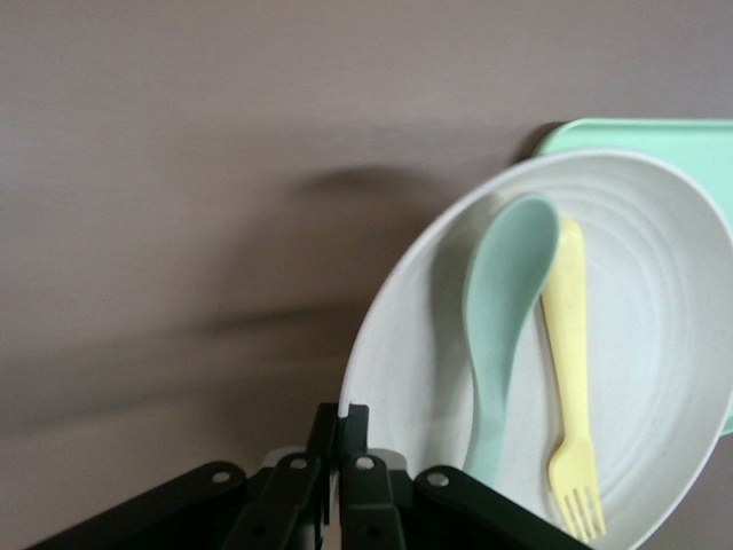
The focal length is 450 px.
Q1. Which is nearer to us in this shot, the plate at (641,377) or point (12,220)? Answer in JSON.
A1. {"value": "point (12,220)"}

Q2. i need the depth for point (424,165)
In centimeters, please. Answer in JSON.
A2. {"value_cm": 24.1}

Q3. What's nearer the camera in this picture, point (712,190) or point (233,195)? Answer in JSON.
A3. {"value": "point (233,195)"}

Q4. Give the 3D distance separating the plate at (641,377) and point (424,165). In centimeters, please. Answer in JSON.
A4. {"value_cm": 15.2}

Q5. Please tell me the depth of point (588,100) as seen from the camera. In centimeters, please. Answer in JSON.
A5. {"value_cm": 27.0}

